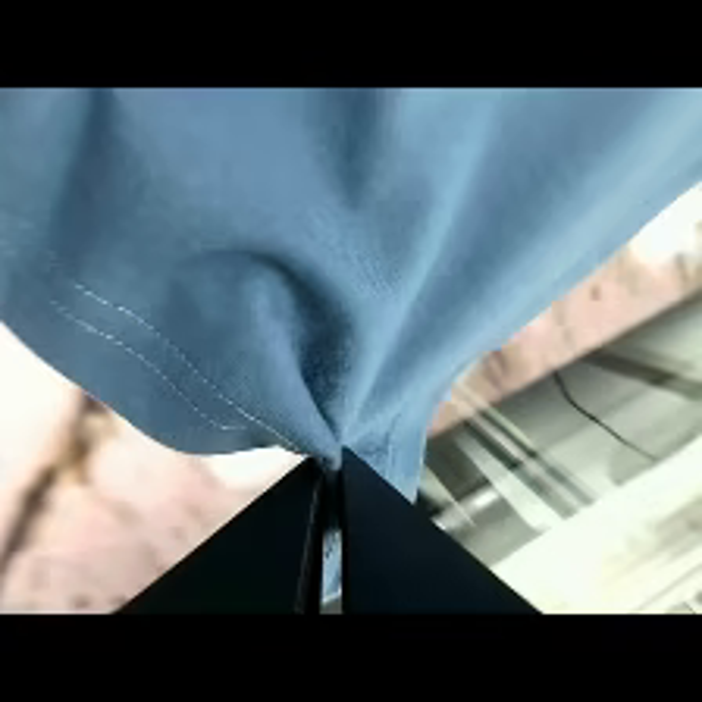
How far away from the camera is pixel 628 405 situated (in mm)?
343

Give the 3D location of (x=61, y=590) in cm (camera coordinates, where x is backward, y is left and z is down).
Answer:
(-25.1, 8.9, 7.6)

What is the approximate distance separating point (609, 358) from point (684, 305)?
4.1 centimetres

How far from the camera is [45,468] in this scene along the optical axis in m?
0.227

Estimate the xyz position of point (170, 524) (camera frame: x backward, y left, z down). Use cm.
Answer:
(-25.8, 5.4, 5.5)

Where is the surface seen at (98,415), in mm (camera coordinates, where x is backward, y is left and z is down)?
(-225, 68, 16)

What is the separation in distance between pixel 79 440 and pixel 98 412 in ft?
0.037

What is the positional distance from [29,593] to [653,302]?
26.5 centimetres

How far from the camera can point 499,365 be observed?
293 millimetres

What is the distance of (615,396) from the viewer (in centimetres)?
33.8

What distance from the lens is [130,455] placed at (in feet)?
0.778

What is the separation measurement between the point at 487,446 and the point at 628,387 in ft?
0.248

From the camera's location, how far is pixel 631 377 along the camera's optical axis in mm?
336

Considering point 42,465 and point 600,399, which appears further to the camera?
point 600,399

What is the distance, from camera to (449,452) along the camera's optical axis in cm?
30.8

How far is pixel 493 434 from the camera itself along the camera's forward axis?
314mm

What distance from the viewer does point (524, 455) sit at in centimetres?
32.7

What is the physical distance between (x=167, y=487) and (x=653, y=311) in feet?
0.701

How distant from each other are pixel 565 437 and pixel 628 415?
3.6 cm
